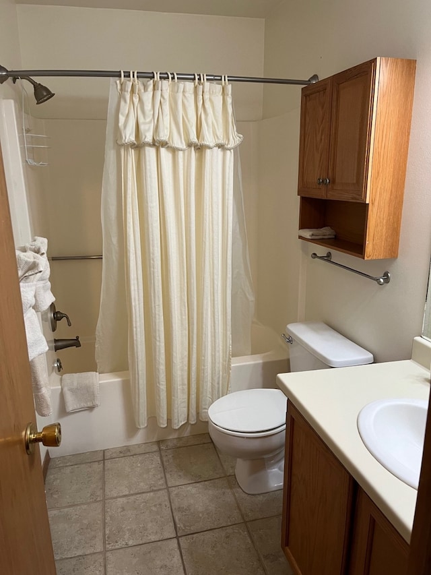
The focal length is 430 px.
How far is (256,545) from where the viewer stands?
1856mm

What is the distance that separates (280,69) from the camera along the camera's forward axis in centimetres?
268

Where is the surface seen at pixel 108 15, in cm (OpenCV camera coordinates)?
(-65, -165, 262)

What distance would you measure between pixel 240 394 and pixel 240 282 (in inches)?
25.0

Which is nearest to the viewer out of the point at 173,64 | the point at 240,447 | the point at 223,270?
the point at 240,447

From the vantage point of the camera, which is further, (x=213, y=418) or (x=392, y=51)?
(x=213, y=418)

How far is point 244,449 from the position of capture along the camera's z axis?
76.5 inches

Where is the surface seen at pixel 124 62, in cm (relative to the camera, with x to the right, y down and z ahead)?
(-58, -142, 272)

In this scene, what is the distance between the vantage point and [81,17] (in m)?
2.60

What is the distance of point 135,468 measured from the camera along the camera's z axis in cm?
233

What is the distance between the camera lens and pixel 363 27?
184cm

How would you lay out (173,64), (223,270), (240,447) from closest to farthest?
1. (240,447)
2. (223,270)
3. (173,64)

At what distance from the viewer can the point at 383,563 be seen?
1.03 m

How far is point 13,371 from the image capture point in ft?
2.97

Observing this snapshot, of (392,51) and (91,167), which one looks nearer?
(392,51)

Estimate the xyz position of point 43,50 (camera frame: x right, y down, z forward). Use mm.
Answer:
(-1038, -1430, 2604)

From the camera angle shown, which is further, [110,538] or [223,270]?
[223,270]

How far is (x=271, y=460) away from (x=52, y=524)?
3.48ft

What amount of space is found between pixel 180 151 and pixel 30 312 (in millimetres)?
1082

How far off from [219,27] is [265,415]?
242 centimetres

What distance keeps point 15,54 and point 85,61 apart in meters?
0.42

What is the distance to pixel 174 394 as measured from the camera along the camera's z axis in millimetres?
2416

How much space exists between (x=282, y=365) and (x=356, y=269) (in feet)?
2.78
